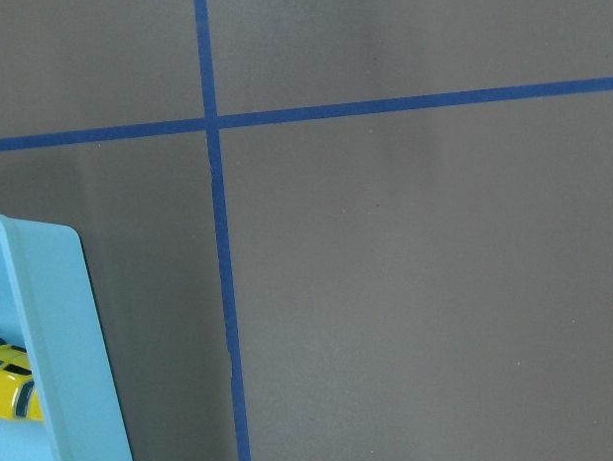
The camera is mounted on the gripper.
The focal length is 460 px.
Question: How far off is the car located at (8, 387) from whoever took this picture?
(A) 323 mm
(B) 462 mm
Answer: A

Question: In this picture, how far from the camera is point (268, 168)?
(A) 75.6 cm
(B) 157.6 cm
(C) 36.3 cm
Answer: C

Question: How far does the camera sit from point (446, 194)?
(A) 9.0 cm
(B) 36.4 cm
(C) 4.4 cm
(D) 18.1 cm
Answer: B

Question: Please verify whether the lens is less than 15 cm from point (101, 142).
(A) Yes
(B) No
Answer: B

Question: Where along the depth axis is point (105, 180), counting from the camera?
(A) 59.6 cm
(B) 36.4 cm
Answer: B

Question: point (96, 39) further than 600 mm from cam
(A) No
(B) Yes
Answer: A

